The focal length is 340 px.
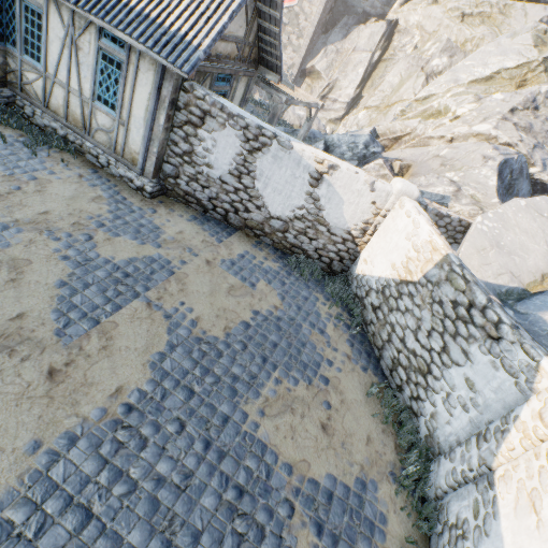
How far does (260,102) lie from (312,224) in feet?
51.1

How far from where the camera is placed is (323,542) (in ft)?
16.1

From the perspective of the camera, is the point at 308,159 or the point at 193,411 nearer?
the point at 193,411

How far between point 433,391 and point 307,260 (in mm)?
4637

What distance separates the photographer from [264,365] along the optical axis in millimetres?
6768

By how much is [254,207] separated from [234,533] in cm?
718

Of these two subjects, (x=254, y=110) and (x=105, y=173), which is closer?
(x=105, y=173)

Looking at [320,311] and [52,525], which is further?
[320,311]

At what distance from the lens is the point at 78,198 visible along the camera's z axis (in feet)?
27.0

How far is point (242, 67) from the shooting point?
1016 cm

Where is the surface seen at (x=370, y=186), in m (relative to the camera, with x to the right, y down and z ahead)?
(2.44, -2.22, 8.54)

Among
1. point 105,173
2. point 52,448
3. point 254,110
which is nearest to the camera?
point 52,448

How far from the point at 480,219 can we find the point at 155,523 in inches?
377

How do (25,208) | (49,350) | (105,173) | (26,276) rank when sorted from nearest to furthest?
1. (49,350)
2. (26,276)
3. (25,208)
4. (105,173)

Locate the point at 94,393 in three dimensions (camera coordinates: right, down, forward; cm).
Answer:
(-262, 174, 518)

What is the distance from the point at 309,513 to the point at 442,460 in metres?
2.68

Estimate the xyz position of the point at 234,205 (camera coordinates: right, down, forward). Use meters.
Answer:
(-1.07, -1.91, 9.57)

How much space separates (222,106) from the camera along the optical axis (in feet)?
26.7

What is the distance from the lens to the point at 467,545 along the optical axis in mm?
4771

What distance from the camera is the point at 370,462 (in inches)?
241

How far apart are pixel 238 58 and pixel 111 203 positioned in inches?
215

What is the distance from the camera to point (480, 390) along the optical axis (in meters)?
5.85

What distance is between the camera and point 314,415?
6.38 m
